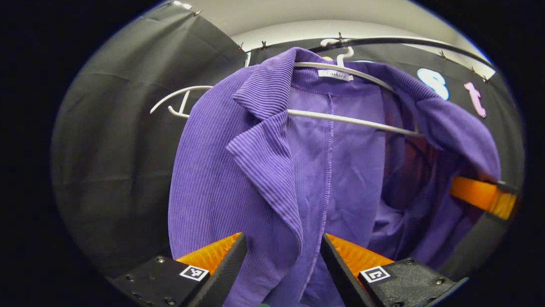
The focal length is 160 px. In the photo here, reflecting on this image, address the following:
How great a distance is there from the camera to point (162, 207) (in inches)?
18.49

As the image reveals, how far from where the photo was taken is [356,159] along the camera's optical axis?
19.5 centimetres

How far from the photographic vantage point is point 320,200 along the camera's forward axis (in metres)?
0.201

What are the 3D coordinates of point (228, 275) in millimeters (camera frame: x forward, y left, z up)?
(78, 35, -98)

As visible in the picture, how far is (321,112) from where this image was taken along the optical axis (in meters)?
0.202

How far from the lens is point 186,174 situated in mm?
159

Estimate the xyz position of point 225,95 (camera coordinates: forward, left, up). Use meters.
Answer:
(0.179, 0.059, 0.081)

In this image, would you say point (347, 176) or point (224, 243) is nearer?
point (224, 243)

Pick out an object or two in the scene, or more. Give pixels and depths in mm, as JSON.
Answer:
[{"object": "purple jacket", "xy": [268, 171], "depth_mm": 142}]

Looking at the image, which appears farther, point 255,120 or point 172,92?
point 172,92

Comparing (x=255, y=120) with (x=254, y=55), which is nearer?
(x=255, y=120)

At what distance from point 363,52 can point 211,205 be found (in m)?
0.997

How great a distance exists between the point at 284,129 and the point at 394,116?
17.1cm

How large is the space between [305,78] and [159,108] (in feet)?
1.856

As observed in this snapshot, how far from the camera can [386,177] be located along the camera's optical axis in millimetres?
197

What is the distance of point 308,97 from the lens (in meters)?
0.203

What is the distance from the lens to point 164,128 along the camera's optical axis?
51.2 cm

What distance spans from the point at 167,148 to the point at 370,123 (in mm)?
643
